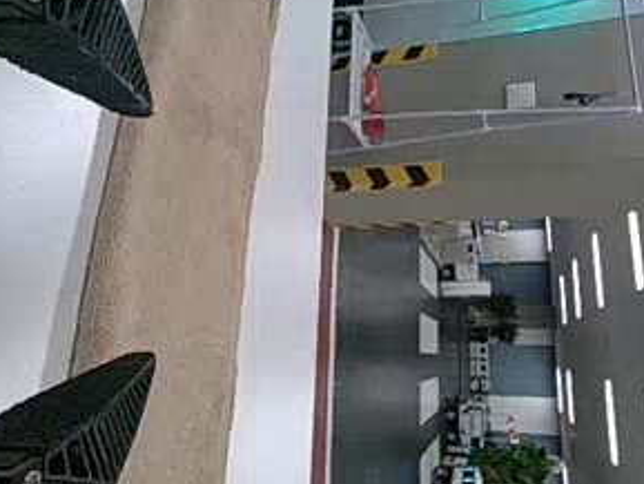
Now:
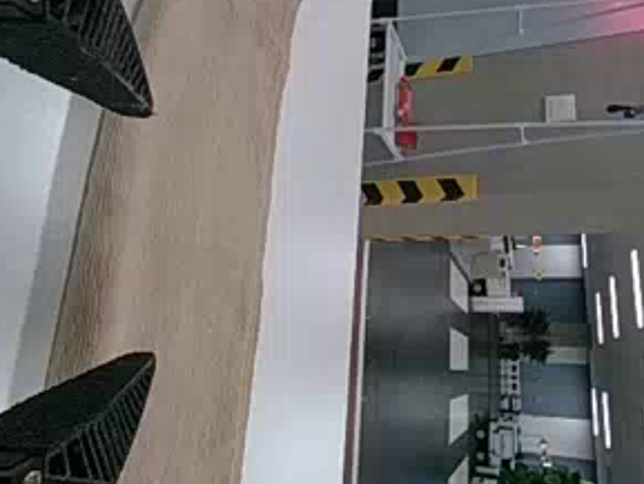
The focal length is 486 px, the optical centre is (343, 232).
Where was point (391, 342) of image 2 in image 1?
[361, 328]
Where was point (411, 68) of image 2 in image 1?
[376, 55]
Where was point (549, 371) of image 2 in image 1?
[516, 352]
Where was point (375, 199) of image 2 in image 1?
[344, 186]
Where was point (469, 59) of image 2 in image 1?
[433, 47]
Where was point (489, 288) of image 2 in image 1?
[457, 273]
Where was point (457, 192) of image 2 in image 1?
[424, 178]
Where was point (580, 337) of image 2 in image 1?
[546, 319]
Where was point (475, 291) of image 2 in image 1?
[444, 276]
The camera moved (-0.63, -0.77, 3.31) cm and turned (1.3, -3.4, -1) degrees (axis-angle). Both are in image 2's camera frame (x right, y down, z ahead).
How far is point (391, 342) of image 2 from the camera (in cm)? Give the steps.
In image 1: (361, 328)
Lens distortion: small
Corrected for the turn = (361, 328) rotated by (-1.3, 3.4, 1) degrees = (388, 340)
Shift in x = 388 - 391 = -3 px, too small to triangulate
Depth ~ 391.1 cm
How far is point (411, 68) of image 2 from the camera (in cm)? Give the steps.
In image 1: (376, 55)
Lens distortion: small
Corrected for the turn = (376, 55) rotated by (-1.3, 3.4, 1) degrees = (408, 67)
Shift in x = 408 - 411 = -3 px, too small to triangulate
Depth ~ 243.3 cm
